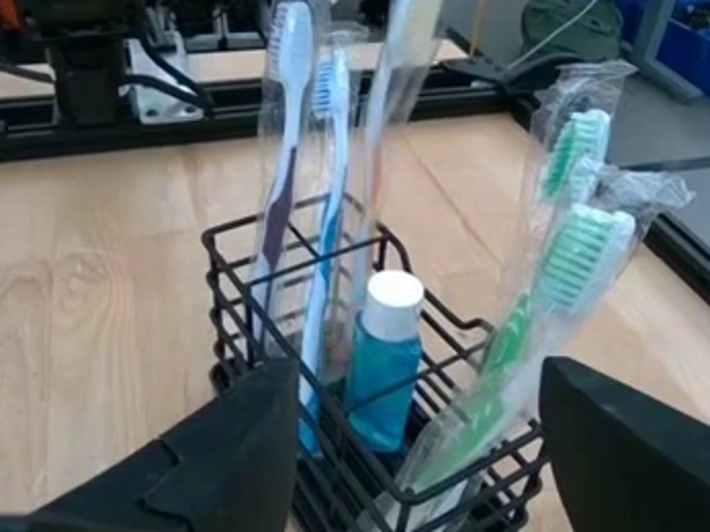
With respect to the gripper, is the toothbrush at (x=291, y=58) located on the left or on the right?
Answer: Left
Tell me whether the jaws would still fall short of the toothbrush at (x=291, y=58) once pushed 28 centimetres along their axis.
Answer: No
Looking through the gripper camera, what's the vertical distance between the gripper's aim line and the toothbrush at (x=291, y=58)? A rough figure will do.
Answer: Up 4 centimetres
